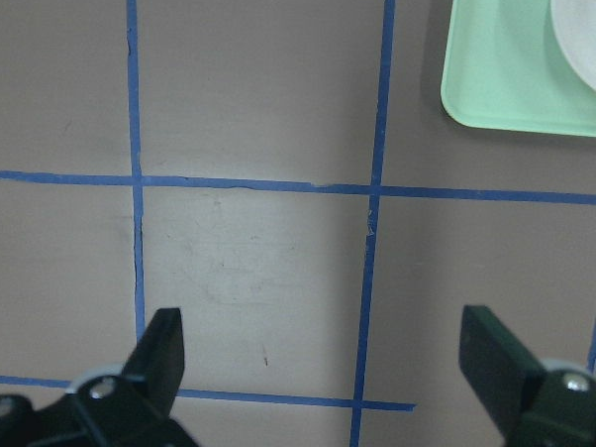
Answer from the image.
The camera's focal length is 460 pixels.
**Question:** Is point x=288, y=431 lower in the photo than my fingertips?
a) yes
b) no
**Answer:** a

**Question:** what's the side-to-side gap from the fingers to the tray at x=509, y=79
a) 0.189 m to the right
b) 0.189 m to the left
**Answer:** a

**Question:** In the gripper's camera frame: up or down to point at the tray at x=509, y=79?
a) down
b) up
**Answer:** b

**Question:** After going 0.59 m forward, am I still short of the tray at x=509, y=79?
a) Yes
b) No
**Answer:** b

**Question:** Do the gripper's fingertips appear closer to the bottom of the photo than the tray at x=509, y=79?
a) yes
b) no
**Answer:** a

